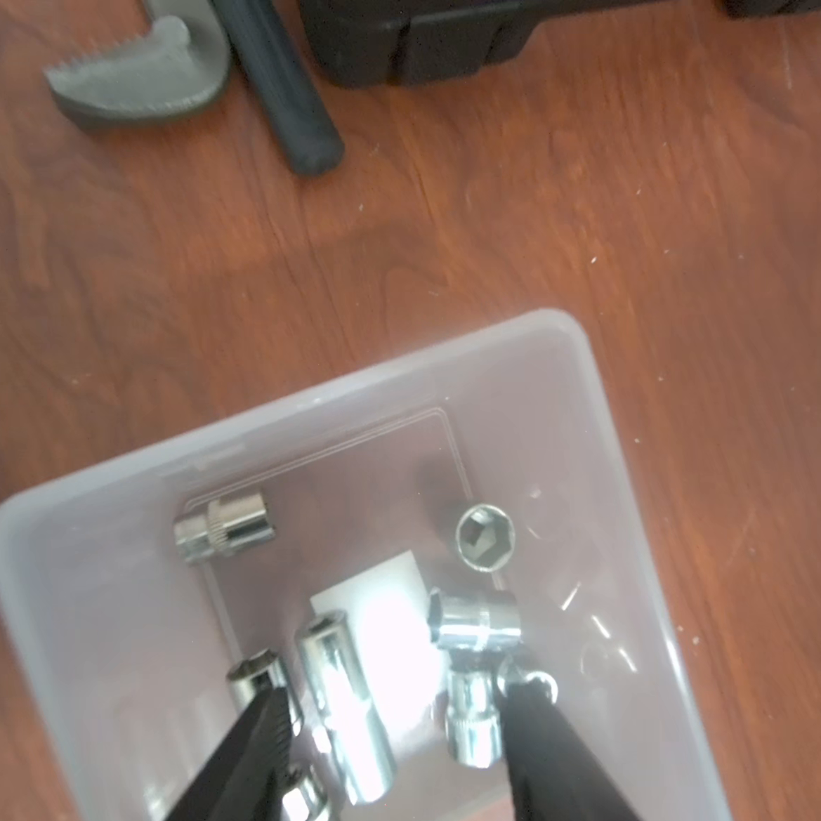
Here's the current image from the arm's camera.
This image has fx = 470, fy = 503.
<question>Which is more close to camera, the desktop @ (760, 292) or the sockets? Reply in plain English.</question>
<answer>the sockets</answer>
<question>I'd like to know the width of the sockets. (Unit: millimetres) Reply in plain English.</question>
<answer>Close to 17 millimeters.</answer>
